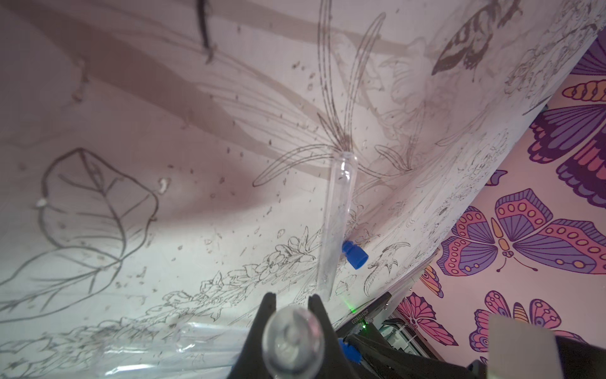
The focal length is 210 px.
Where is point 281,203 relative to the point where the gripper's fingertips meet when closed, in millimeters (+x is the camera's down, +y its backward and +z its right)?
(-42, -17, -6)

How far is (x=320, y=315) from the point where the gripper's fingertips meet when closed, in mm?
15

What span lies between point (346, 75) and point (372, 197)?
0.10 meters

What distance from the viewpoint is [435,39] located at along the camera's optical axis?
0.364 ft

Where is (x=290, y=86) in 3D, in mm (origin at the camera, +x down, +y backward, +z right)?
(-35, -80, -1)

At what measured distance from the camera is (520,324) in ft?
0.31

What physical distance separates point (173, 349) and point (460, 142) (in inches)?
11.51

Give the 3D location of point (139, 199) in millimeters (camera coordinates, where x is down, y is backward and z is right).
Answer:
(4, -72, -52)

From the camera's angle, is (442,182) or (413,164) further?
(442,182)

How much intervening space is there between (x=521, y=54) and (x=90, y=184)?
1.002 feet

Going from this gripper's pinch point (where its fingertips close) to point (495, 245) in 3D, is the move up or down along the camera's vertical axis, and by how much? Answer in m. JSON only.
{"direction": "down", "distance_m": 0.069}

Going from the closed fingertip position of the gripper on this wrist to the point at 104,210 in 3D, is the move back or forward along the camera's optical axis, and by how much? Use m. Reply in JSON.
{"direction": "back", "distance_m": 0.028}

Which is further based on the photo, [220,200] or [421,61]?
[421,61]

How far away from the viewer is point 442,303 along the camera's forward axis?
1.888 ft

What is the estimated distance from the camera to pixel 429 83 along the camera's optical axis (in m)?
0.13

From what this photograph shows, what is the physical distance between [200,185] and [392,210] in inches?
7.34

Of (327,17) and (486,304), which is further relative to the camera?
(486,304)

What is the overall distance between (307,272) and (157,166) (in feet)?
0.47

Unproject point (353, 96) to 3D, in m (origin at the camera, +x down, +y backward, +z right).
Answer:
(-0.040, -0.100, 0.028)

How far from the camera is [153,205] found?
0.07m

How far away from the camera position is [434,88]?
0.14m

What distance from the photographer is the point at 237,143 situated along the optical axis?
0.08m

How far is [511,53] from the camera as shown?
17.2 cm

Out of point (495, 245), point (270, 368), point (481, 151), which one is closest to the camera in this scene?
point (270, 368)

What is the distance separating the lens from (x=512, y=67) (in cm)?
18.7

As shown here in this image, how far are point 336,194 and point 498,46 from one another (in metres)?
0.16

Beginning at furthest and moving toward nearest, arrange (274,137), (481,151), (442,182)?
(481,151)
(442,182)
(274,137)
